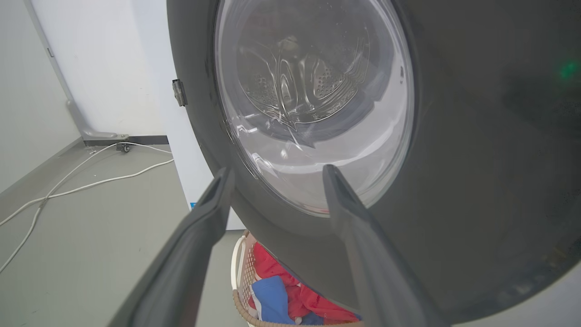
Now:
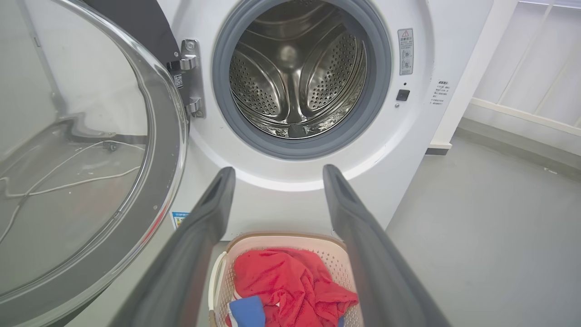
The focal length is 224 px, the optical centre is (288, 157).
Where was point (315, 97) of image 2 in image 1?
[321, 85]
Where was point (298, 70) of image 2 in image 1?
[303, 59]
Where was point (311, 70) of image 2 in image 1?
[315, 59]
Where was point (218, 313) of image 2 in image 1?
[241, 293]
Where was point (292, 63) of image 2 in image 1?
[297, 53]
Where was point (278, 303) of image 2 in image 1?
[297, 284]
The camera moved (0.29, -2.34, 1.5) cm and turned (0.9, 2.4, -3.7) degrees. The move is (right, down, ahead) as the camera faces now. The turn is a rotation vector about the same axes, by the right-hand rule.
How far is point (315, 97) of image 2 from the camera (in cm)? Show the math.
In image 1: (321, 85)
Lens distortion: small
Corrected for the turn = (321, 85) rotated by (-0.9, -2.4, 3.7) degrees = (316, 91)
Parallax in y = 91 - 97 = -6 px, too small to triangulate
Depth: about 82.8 cm
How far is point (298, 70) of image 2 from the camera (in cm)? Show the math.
In image 1: (303, 59)
Lens distortion: small
Corrected for the turn = (303, 59) rotated by (-0.9, -2.4, 3.7) degrees = (300, 64)
Parallax in y = 64 - 70 = -6 px, too small to triangulate
Depth: about 77.1 cm
